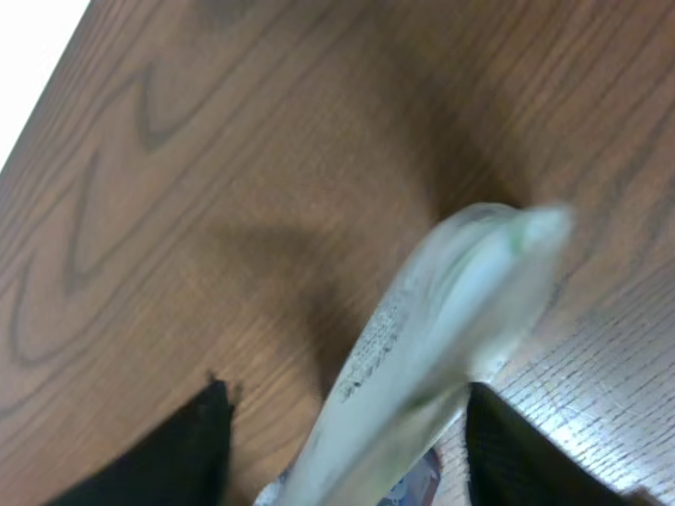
Operator: quick q: the surface at (587, 318) under 9 centimetres from the cam? (Y/N)
Robot: N
Operator: Let me know how far beyond the surface at (324, 70) the surface at (137, 141) sits along the viewing direction. Spell it out.
Robot: six centimetres
Operator: Is the surface at (291, 151) nearer the camera than the surface at (114, 176) is? (Y/N)
Robot: Y
Operator: depth from camera for the surface at (156, 35)
Spell it out.
Robot: twenty-nine centimetres
